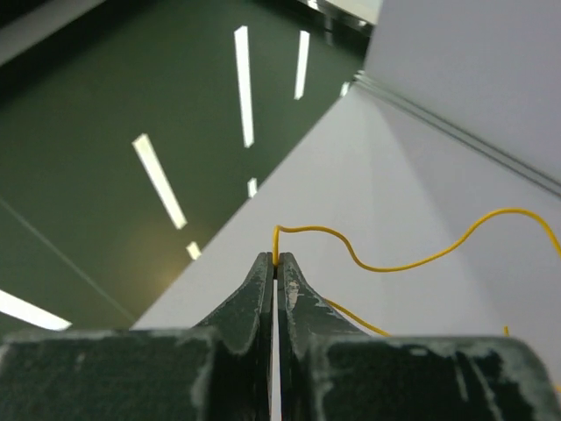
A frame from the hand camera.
Operator: Point column 472, row 296 nearer to the lens than point column 159, row 41?
A: Yes B: No
Robot: A
Operator: What distance separates point column 416, row 152 from the camera?
A: 93.2 centimetres B: 156.2 centimetres C: 261.8 centimetres
Robot: A
Operator: How far is point column 547, row 225 from where the picture was taken?
A: 15.7 centimetres B: 84.4 centimetres C: 27.5 centimetres D: 48.2 centimetres
Robot: B
Operator: Depth comparison between point column 452, row 63 and point column 84, row 18: which is farther?
A: point column 84, row 18 B: point column 452, row 63
Robot: A
Operator: In this photo, does point column 324, row 229 lie less than 50 centimetres from the point the shot was taken from?
A: No B: Yes
Robot: A
Operator: Kindly provide the distance between point column 416, row 152 and point column 547, row 225.
A: 336.6 centimetres B: 71.9 centimetres C: 155.5 centimetres D: 33.2 centimetres
Robot: D
Operator: Could you work out the distance between point column 324, row 229 and point column 84, row 18?
A: 117.0 centimetres B: 71.9 centimetres C: 44.2 centimetres D: 190.4 centimetres
Robot: A
Operator: Give me the direct distance from point column 472, row 296 to point column 159, row 41.
A: 123.9 centimetres B: 245.9 centimetres
Robot: A
